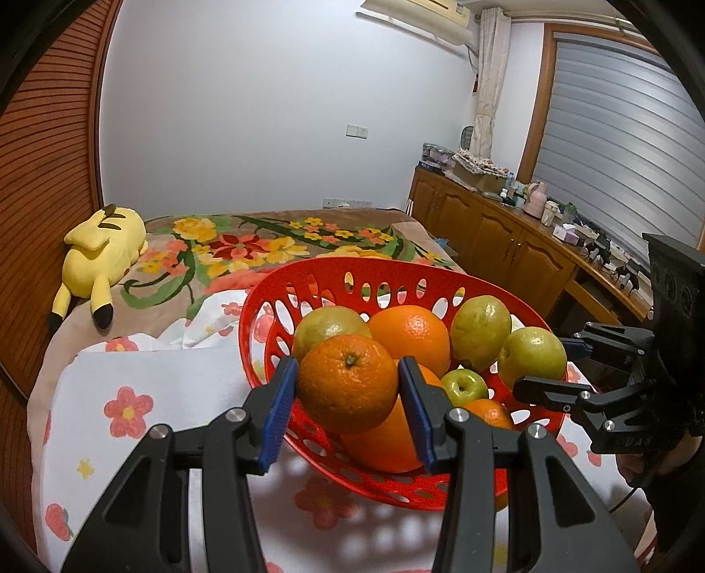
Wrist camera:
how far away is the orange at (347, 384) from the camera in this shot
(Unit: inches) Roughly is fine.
4 inches.
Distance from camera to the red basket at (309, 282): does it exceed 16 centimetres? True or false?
True.
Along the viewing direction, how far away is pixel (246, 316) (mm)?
148 millimetres.
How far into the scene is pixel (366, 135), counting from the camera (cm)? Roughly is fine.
181 centimetres.
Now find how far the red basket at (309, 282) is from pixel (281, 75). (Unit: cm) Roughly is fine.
183 centimetres.
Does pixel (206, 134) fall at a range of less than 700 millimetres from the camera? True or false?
False.
